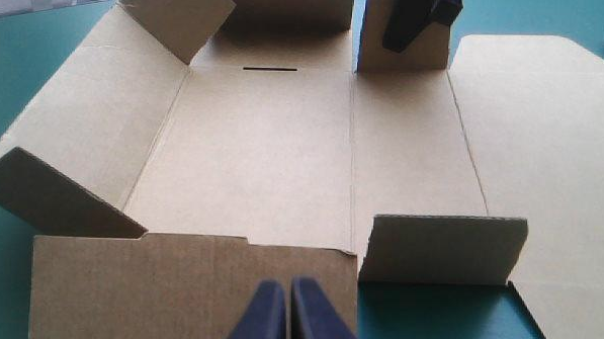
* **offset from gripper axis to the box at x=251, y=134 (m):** left 0.027, down 0.044
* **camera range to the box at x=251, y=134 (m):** 0.446
